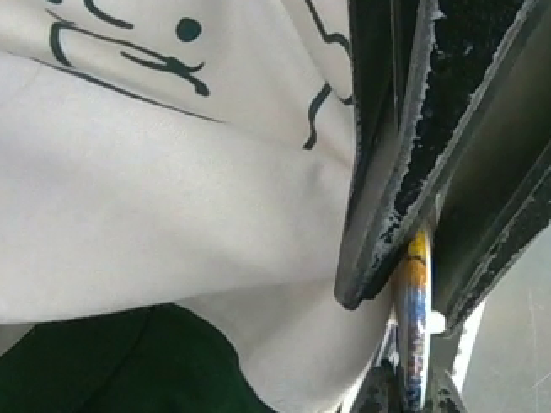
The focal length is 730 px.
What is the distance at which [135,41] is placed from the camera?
22.5cm

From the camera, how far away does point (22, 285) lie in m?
0.18

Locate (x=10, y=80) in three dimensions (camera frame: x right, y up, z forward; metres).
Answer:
(-0.060, 0.029, 0.190)

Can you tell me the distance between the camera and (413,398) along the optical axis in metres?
0.11

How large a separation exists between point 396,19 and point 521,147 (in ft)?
0.09

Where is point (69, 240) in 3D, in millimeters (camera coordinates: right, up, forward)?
(-45, -8, 178)

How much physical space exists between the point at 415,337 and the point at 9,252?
104 mm

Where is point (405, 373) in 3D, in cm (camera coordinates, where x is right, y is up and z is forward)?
(2.1, -2.7, 11.4)

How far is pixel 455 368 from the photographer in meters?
0.36

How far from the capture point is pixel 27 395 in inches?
8.05

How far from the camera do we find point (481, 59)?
0.305 feet

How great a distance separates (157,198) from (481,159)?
3.44 inches

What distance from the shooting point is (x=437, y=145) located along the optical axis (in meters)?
0.10

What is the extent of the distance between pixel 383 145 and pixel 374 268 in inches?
0.81

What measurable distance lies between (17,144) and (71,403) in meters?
0.07

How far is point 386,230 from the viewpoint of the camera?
4.58 inches

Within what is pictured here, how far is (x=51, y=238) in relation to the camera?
178 mm
